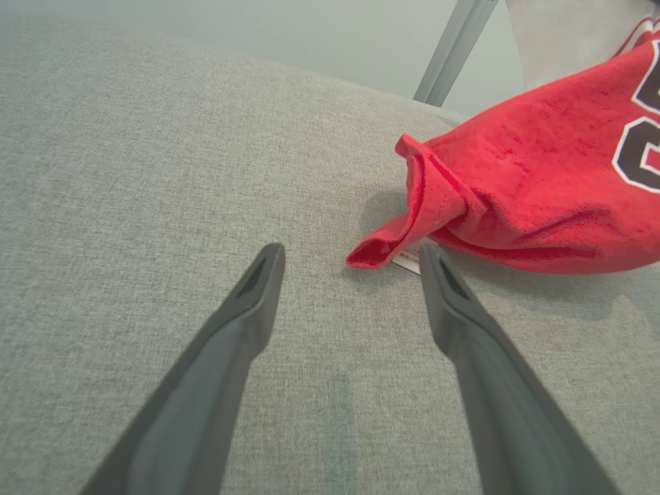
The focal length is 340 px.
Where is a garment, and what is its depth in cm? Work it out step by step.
Position in the image: (577, 183)
Edges: (508, 100), (581, 273)
Span in the image = √((581 - 508)² + (273 - 100)²) = 188 px
True span ≈ 10.6 cm
Depth = focal length × true span / span in the image = 340 × 10.6 / 188 = 19.2 cm
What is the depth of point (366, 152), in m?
0.268
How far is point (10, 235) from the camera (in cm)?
14.3
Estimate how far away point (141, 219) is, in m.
0.167
